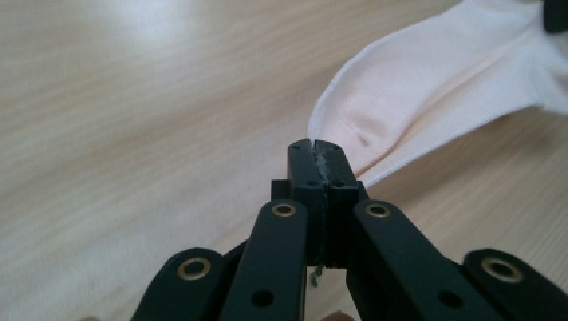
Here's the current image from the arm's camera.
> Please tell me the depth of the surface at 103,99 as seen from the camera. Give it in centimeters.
14.7
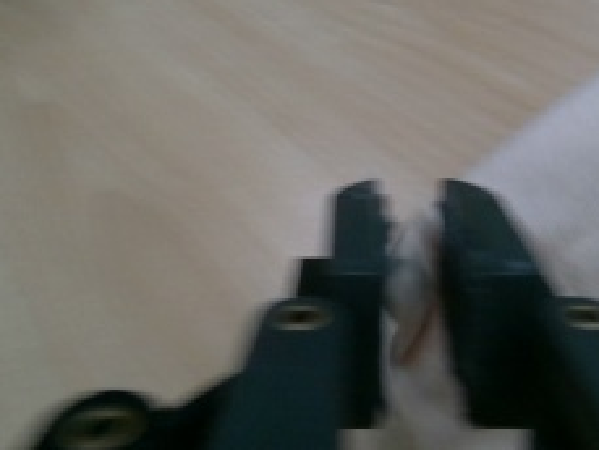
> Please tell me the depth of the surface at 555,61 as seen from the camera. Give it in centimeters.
18.9
